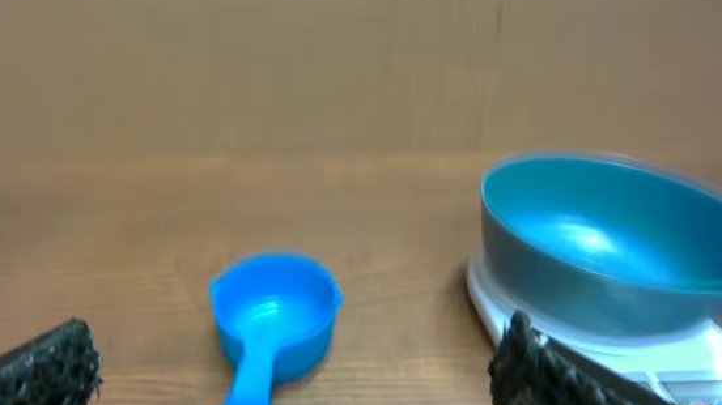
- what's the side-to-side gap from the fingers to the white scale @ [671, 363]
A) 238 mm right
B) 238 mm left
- A
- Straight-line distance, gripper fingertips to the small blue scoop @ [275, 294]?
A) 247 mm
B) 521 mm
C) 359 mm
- A
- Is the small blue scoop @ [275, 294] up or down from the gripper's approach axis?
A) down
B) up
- A
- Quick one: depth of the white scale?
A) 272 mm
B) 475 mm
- A
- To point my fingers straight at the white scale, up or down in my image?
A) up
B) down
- B
